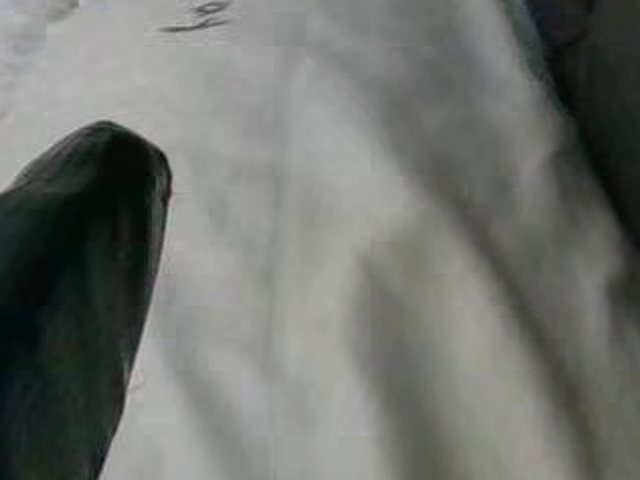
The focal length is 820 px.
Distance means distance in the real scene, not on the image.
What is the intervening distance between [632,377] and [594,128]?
5.52 inches

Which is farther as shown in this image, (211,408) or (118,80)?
(118,80)

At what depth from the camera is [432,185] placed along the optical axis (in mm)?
271

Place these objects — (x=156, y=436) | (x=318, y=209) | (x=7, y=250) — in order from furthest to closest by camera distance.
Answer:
(x=318, y=209) > (x=156, y=436) > (x=7, y=250)

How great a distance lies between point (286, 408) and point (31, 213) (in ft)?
0.485

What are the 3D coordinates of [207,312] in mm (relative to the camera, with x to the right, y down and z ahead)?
(-31, 20, 241)

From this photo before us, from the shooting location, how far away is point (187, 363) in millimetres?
231

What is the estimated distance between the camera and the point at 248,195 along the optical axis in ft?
0.900

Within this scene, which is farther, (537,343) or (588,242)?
(588,242)

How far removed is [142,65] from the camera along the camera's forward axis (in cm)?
35.7

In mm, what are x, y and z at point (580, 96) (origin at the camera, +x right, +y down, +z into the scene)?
(116, -64, 354)

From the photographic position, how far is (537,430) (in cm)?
20.7

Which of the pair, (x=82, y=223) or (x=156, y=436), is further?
(x=156, y=436)

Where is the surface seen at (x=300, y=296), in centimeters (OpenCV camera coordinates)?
(-0.5, 1.6, 24.0)

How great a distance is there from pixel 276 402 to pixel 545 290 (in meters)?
0.091

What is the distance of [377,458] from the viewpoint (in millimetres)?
202

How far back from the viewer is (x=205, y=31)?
1.206ft

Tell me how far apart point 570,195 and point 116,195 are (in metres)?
0.236

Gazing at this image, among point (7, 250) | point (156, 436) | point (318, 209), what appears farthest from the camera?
point (318, 209)

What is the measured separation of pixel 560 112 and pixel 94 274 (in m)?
0.292

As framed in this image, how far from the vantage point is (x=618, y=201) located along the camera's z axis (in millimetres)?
326

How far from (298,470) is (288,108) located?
14.7cm

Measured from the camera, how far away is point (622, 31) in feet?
0.985
